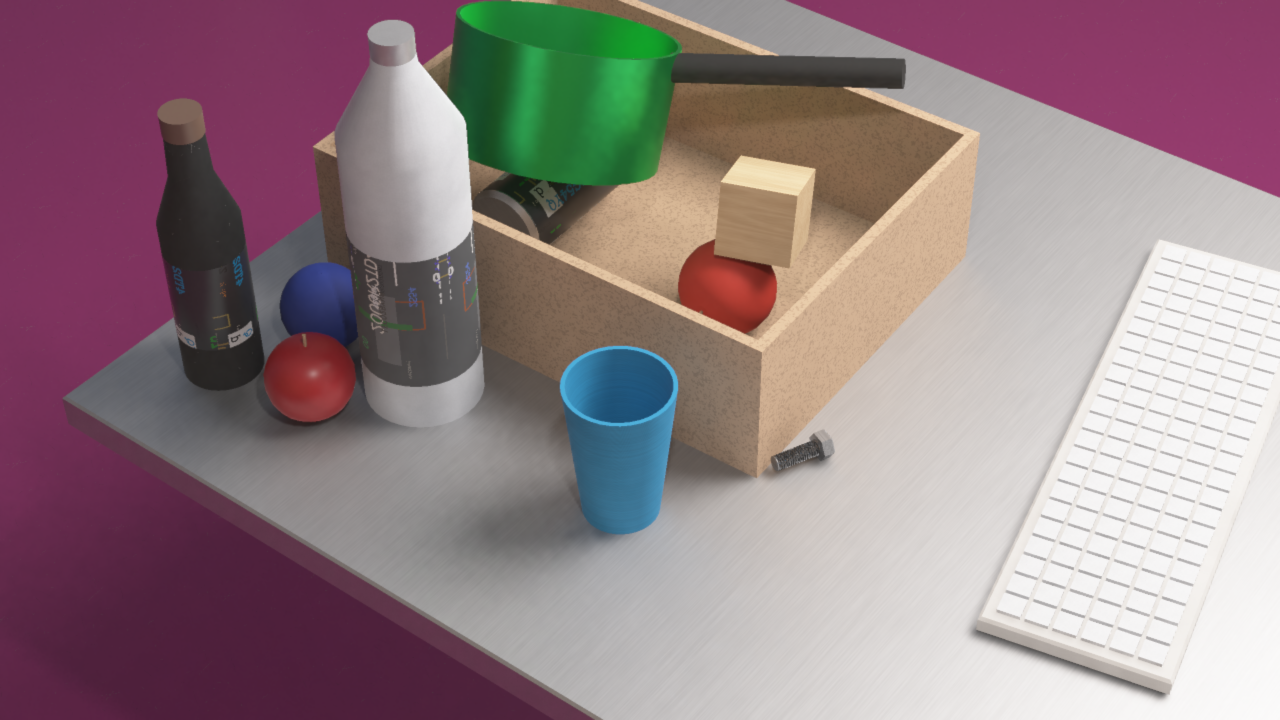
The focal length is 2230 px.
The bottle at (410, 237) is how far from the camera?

150 centimetres

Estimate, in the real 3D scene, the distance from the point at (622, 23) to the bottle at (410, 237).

32 centimetres

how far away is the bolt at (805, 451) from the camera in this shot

158 centimetres

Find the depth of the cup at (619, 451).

147 centimetres

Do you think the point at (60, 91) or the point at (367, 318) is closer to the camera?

the point at (367, 318)

